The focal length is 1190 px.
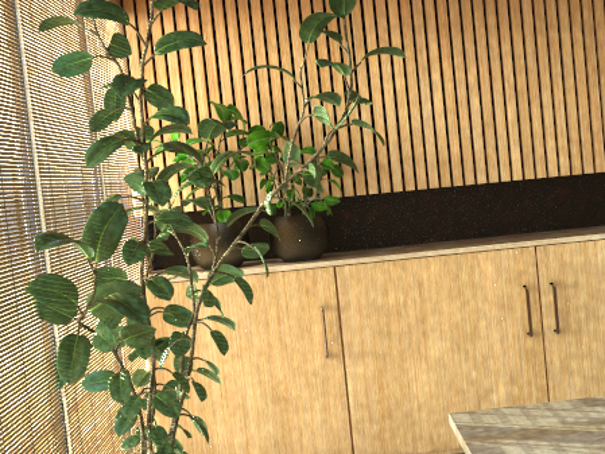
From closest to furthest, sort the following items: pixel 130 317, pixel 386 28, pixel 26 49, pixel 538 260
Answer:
pixel 130 317, pixel 26 49, pixel 538 260, pixel 386 28

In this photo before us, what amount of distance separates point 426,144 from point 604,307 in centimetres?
159

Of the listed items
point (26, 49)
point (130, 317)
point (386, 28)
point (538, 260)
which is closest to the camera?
point (130, 317)

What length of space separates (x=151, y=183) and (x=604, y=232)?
3511 mm

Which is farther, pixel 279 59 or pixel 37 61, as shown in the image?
pixel 279 59

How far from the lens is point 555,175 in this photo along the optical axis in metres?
7.81

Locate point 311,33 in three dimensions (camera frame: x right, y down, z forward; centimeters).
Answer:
(4, -84, 521)

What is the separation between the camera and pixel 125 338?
16.6 ft

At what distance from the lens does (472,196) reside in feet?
26.3

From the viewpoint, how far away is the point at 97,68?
22.0ft

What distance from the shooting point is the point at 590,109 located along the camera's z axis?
7.81 metres

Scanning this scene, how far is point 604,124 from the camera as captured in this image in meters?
7.80

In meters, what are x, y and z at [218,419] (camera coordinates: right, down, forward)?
(-0.50, 1.17, 7.29)

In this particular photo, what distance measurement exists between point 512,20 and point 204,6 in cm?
200

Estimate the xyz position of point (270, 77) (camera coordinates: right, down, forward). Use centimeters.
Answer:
(-21, -99, 801)

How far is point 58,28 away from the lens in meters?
5.82

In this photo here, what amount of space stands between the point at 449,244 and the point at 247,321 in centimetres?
141

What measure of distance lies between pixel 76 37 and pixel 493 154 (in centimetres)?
292

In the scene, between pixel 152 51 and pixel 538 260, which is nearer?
pixel 538 260

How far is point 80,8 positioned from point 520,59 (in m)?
3.92

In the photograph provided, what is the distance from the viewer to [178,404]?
5195 millimetres

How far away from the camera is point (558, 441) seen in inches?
136

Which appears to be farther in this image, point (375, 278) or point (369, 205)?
point (369, 205)
